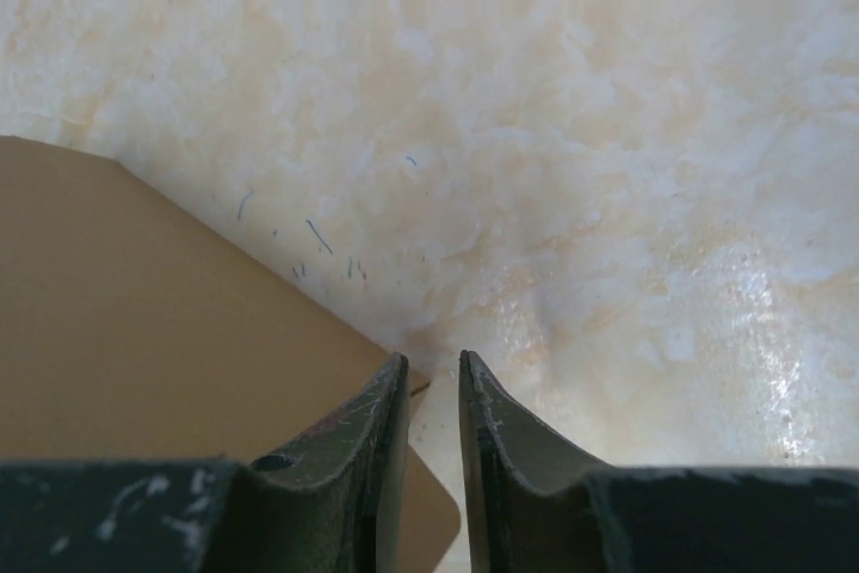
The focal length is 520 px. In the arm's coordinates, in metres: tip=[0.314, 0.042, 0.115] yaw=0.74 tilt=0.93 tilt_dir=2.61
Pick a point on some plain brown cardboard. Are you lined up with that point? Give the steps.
Plain brown cardboard: at (136, 349)
Spot straight below the gripper: (516, 334)
Error right in the image ≈ -0.110 m
Error up in the image ≈ 0.000 m
Image right, in the arm's axes = (cos(yaw), sin(yaw)) = (cos(0.74), sin(0.74)) = (0.738, 0.674)
Image up, in the arm's axes = (-sin(yaw), cos(yaw)) = (-0.674, 0.738)
Move = error right · image right + error up · image up = -0.110 · (0.738, 0.674) + 0.000 · (-0.674, 0.738) = (-0.081, -0.074) m
Goal = tip + move = (0.314, 0.042) + (-0.081, -0.074) = (0.233, -0.032) m
Length of the move = √((-0.081)² + (-0.074)²) = 0.110 m
Lined up (within 0.02 m)? 0.110 ≥ 0.02, so no
